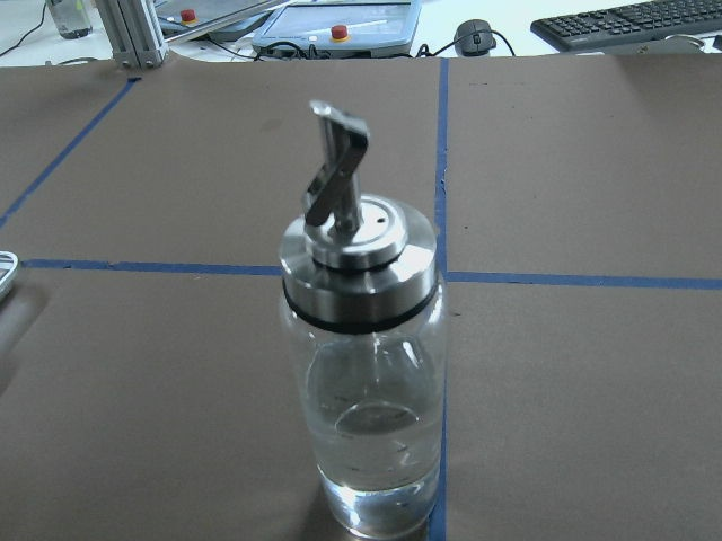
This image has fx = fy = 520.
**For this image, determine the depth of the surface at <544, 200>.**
44.7 cm

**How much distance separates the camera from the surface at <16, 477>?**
29.2 cm

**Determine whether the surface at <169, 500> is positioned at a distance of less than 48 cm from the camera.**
Yes

